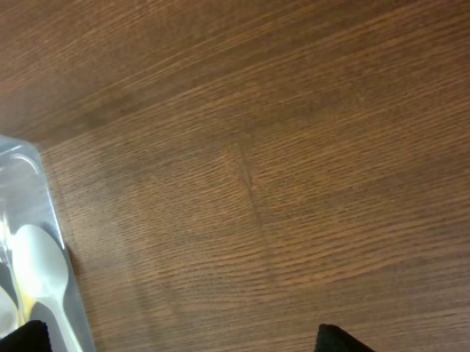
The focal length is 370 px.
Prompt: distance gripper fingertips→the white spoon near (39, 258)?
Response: roughly 21.4 cm

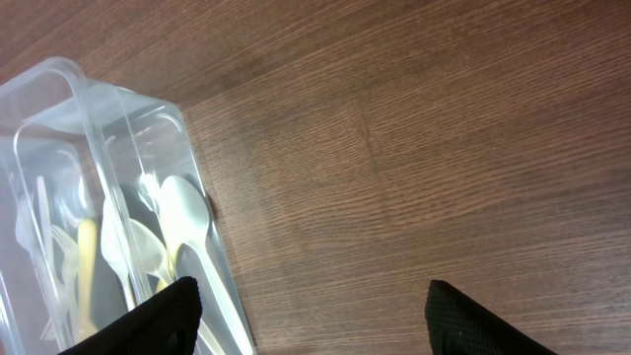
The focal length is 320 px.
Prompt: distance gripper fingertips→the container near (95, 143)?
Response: roughly 18.8 cm

